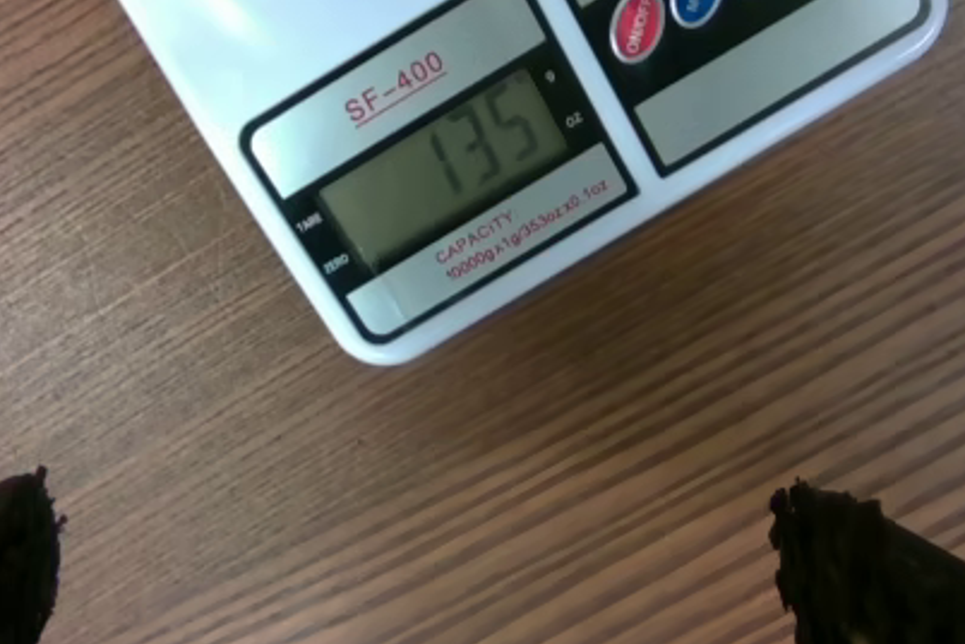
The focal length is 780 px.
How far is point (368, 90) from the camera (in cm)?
16.0
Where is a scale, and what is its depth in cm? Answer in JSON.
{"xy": [474, 78], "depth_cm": 16.1}
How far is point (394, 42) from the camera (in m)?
0.159
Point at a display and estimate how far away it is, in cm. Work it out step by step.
Location: (490, 142)
Edges: (344, 235), (548, 109)
Size in the image = sqrt((548 - 344)**2 + (235 - 109)**2) = 240 px
Actual size ~ 5.0 cm
Distance = focal length * actual size / size in the image = 780 * 5.0 / 240 = 16.2 cm
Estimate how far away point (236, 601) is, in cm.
19.4
